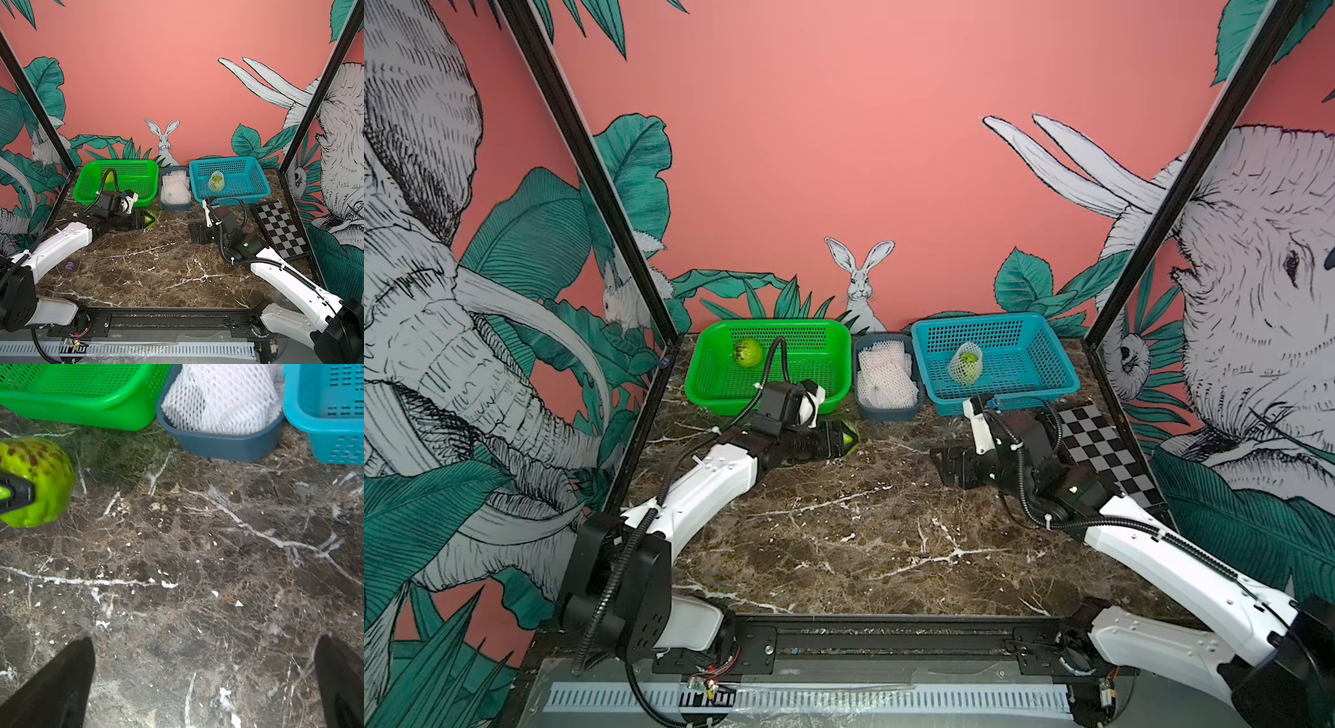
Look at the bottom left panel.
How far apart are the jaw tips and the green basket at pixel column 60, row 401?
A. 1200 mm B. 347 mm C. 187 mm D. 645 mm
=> B
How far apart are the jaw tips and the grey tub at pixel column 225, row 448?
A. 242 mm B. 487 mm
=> A
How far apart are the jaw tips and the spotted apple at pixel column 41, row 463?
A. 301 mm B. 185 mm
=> B
